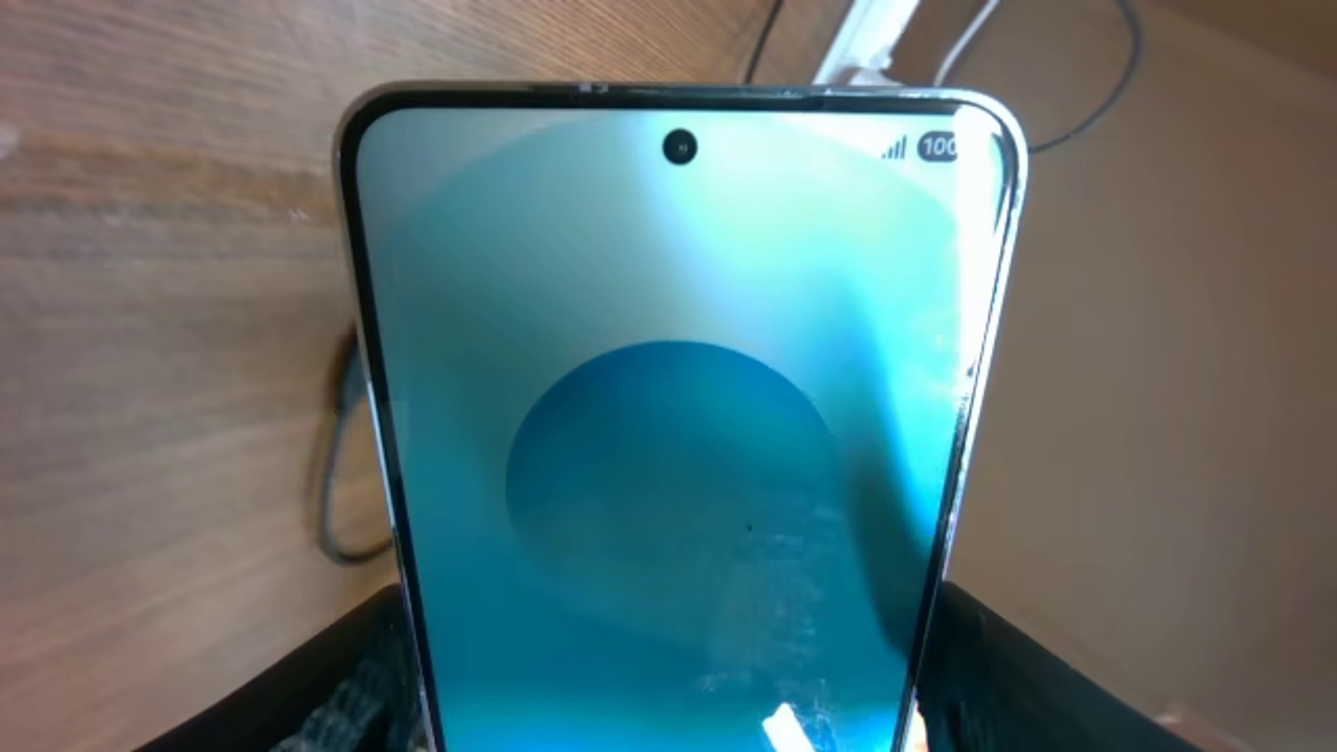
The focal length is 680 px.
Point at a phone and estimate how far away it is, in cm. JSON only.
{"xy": [679, 270], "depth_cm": 7.3}
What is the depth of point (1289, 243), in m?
0.680
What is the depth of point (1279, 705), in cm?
76.4
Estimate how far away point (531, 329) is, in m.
0.075
